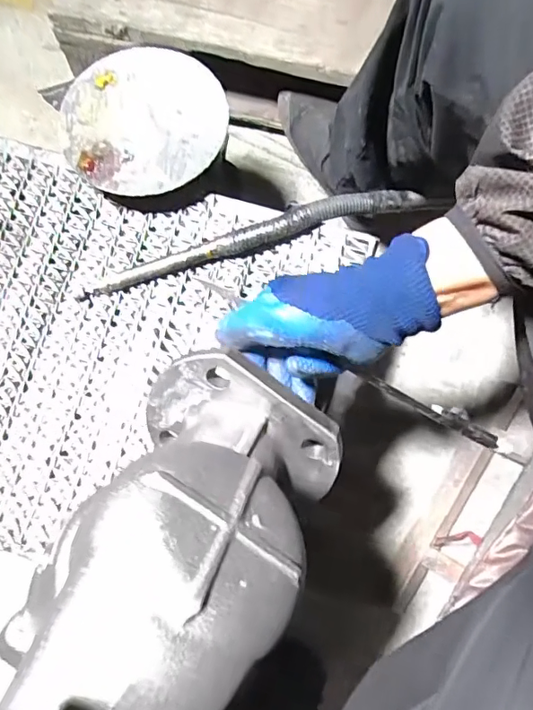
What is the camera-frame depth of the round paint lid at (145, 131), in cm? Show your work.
Edge pixels: (61, 119), (229, 119)
Physical span parallel to the image plane ~ 16.9 cm
Span in pixels = 229 - 61 = 168 px
Focal length ~ 500 px
Depth = focal length * physical span / span in pixels = 500 * 16.9 / 168 = 50.3 cm
